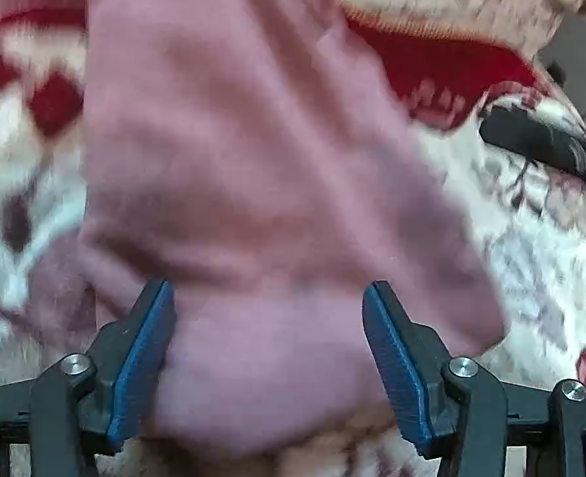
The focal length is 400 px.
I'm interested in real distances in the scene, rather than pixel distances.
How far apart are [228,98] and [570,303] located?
433 mm

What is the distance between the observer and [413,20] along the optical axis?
418mm

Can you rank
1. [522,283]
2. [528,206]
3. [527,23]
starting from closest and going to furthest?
1. [522,283]
2. [528,206]
3. [527,23]

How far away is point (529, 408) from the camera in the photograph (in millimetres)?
73

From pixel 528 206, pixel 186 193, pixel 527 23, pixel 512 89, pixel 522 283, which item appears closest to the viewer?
pixel 186 193

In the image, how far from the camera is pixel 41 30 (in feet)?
0.409

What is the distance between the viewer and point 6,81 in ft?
0.387

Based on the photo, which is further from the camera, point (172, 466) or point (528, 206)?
point (528, 206)

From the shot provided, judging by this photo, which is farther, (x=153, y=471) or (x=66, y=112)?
(x=66, y=112)

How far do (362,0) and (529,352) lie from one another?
379 mm

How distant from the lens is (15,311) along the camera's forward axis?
4.05 inches

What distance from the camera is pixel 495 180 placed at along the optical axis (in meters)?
0.438

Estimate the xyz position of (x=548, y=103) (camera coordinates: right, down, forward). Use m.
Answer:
(0.384, -0.186, 0.484)

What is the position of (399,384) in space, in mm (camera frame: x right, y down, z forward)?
(25, 34, 87)

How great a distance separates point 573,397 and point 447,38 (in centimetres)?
50.6

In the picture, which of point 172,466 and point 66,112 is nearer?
point 172,466

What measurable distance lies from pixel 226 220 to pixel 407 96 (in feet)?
1.169

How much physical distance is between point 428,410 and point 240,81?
122 mm

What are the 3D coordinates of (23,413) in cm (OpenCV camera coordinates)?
(-5.4, 3.8, 6.4)

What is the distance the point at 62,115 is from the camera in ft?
0.444

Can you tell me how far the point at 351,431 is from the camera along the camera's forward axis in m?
0.153

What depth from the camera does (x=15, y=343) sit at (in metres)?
0.099

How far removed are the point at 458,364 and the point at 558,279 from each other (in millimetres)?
397
